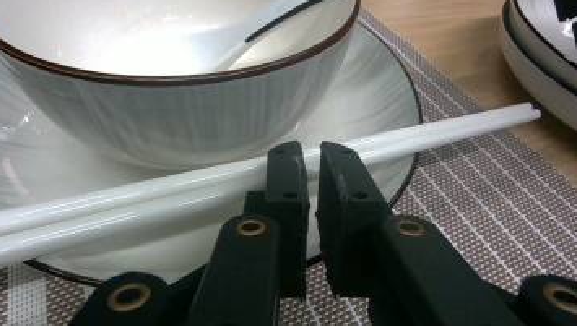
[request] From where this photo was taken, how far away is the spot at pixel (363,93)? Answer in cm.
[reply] 17.2 cm.
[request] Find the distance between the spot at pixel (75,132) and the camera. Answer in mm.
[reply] 97 mm.
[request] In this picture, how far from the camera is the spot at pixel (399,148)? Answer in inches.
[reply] 4.6 in.
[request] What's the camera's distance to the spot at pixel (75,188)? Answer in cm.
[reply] 13.2 cm.
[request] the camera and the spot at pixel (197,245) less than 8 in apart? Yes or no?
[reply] Yes.
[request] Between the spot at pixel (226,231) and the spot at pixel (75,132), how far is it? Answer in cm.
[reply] 6.0 cm.
